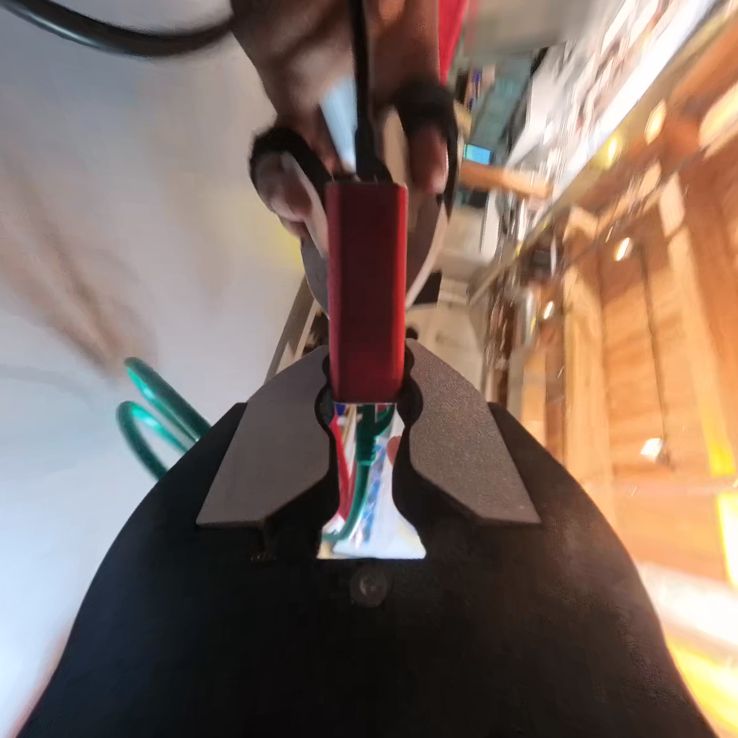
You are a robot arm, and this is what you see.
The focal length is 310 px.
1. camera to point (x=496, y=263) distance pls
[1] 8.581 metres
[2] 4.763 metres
[2]
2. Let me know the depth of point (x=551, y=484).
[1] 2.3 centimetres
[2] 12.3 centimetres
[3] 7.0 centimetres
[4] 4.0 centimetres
[3]
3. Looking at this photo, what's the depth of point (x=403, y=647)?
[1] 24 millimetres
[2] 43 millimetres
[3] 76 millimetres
[2]
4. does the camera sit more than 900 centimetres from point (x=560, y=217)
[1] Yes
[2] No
[2]
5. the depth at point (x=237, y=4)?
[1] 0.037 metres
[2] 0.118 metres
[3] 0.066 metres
[2]
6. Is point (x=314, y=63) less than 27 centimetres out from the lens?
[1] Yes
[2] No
[1]
